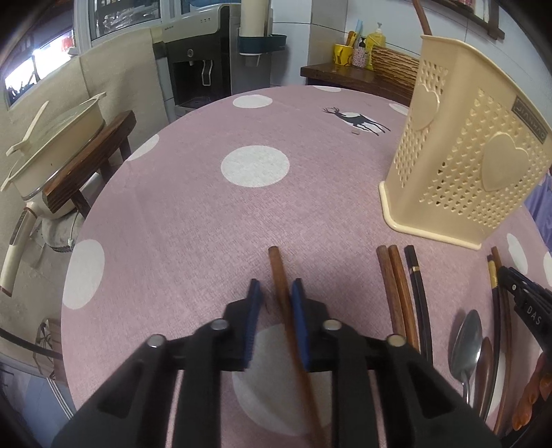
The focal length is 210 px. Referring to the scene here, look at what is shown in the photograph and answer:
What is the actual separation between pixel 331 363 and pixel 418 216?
14.2 cm

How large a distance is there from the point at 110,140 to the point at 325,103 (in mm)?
391

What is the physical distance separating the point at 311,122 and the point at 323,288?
23.6 centimetres

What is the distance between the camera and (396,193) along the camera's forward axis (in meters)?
0.155

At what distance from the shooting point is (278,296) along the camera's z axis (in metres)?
0.128

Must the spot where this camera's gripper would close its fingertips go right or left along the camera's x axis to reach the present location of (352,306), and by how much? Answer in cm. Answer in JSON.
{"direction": "right", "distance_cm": 4.9}

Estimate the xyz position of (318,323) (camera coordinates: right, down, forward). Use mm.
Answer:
(17, 37, 78)

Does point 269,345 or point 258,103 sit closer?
point 269,345

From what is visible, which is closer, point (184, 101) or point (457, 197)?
point (457, 197)

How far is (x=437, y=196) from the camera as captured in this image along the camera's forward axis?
12.5 centimetres

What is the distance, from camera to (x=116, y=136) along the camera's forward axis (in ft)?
0.879

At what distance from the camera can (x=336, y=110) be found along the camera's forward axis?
0.308 meters

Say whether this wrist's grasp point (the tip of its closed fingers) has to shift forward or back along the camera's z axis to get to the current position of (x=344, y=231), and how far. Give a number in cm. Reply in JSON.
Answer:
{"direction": "forward", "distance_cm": 2.9}

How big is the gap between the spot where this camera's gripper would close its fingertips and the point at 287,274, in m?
0.012

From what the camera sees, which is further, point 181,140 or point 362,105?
point 362,105

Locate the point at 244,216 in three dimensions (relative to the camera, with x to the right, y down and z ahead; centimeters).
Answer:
(-2.6, -1.2, 16.6)

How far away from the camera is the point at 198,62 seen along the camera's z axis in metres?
0.541

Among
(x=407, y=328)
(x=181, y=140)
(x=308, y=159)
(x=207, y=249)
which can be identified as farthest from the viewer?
(x=181, y=140)

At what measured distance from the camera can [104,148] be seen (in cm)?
24.6

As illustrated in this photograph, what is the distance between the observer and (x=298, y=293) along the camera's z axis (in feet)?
0.339

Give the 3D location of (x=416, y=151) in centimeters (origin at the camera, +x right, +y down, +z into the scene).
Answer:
(9.9, -5.6, 11.7)

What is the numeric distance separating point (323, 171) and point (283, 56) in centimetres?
76.3

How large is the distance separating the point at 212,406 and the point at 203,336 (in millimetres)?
30

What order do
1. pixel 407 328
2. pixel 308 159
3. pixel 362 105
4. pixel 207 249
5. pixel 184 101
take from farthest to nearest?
1. pixel 184 101
2. pixel 362 105
3. pixel 308 159
4. pixel 207 249
5. pixel 407 328

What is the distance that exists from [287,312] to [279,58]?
0.907 m

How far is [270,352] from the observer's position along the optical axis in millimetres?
108

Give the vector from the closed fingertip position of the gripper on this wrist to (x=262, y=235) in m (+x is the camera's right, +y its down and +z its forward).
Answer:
(-0.011, -0.032, 0.025)
